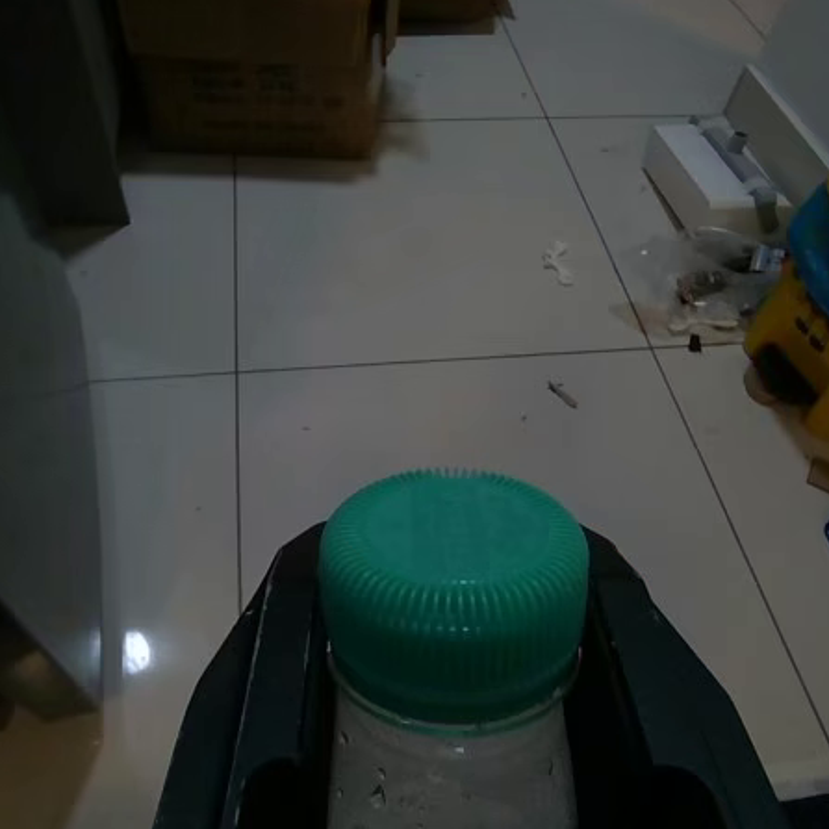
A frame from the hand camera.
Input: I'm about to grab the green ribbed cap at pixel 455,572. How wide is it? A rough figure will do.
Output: In reality, the green ribbed cap at pixel 455,572 is 1 in wide.
